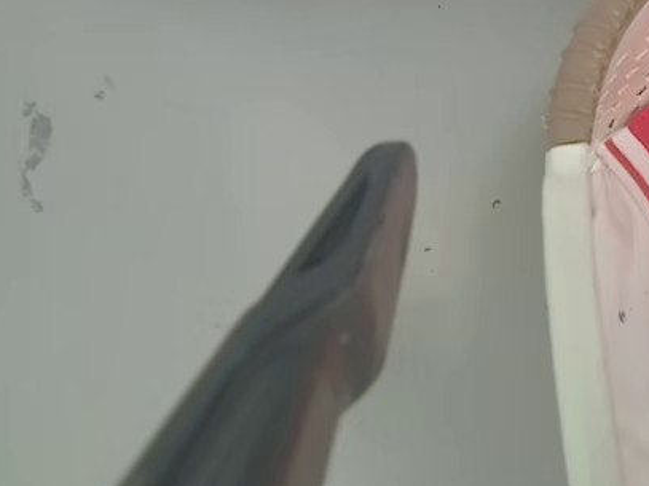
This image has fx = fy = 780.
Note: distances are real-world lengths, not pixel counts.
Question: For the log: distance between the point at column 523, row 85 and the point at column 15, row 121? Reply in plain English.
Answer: The distance separating the point at column 523, row 85 and the point at column 15, row 121 is roughly 20.5 cm.

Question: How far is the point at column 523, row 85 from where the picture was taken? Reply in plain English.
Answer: The distance between the lens and the point at column 523, row 85 is 31.1 cm.

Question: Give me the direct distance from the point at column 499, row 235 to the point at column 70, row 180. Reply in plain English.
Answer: The actual distance between the point at column 499, row 235 and the point at column 70, row 180 is close to 17.2 cm.

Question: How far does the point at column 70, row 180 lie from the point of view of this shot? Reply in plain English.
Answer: In camera coordinates, the point at column 70, row 180 has a depth of 35.8 cm.

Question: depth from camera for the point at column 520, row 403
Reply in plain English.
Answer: In camera coordinates, the point at column 520, row 403 has a depth of 30.7 cm.

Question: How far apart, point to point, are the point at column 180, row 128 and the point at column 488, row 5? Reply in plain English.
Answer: The 3D distance between the point at column 180, row 128 and the point at column 488, row 5 comes to 13.5 cm.

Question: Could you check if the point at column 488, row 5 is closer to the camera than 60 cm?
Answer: Yes

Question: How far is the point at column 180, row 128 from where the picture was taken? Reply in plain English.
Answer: From the lens, the point at column 180, row 128 is about 35.0 cm away.

